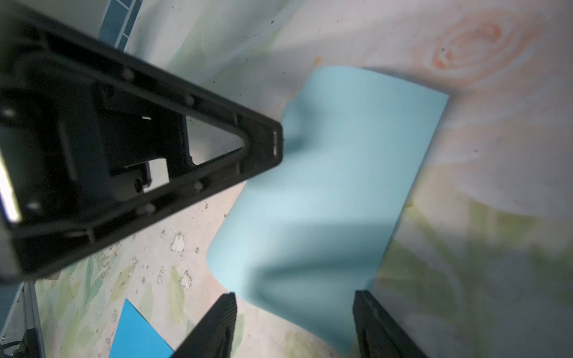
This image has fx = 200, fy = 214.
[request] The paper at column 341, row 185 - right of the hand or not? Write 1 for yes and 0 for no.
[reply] 1
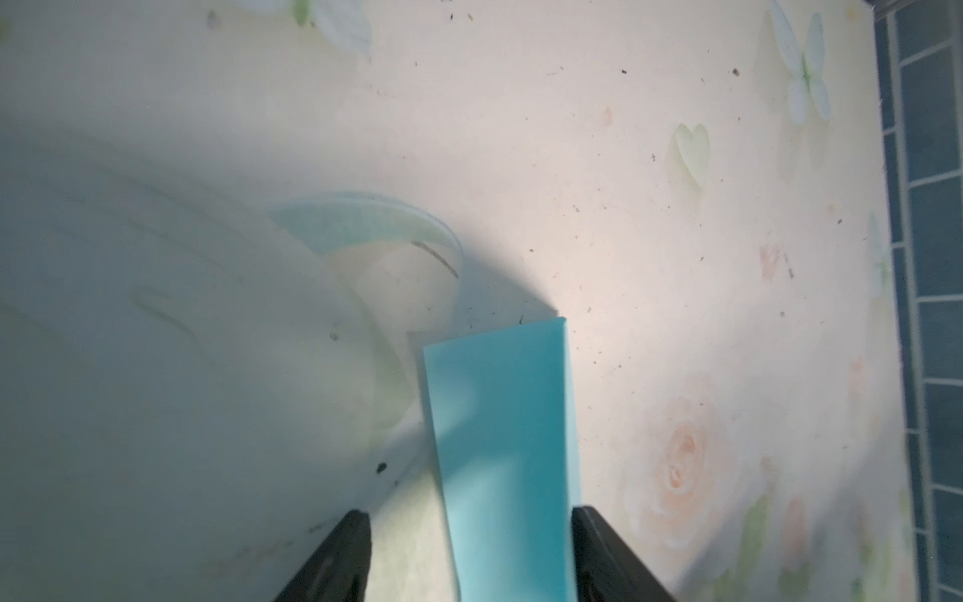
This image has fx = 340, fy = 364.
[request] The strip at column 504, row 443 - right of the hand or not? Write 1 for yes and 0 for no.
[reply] 1
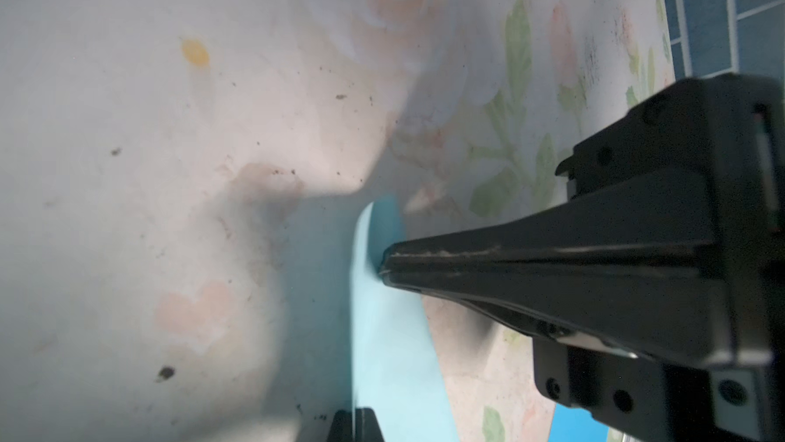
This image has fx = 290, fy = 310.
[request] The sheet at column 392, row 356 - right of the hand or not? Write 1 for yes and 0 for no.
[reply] 1
